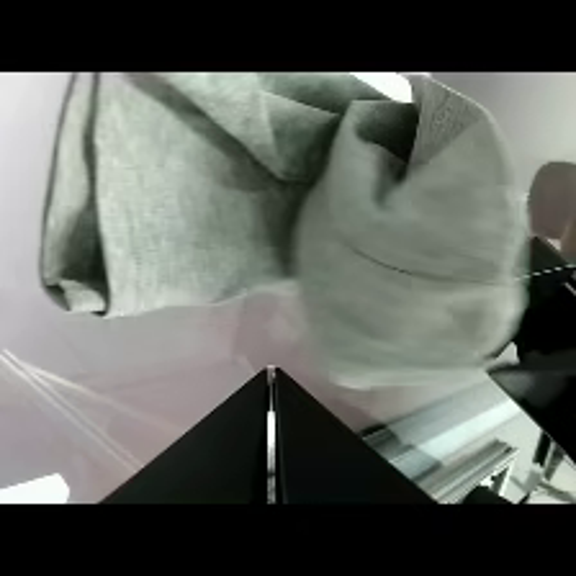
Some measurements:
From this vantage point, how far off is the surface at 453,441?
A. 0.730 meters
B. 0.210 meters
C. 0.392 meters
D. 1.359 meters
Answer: A.
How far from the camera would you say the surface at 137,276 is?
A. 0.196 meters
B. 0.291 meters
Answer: B.
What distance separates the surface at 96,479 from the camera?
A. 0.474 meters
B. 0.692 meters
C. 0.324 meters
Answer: C.
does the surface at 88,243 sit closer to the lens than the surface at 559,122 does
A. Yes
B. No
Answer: A.
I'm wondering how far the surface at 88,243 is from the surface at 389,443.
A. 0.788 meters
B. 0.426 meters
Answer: B.
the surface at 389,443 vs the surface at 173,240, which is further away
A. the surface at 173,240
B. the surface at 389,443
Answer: B.
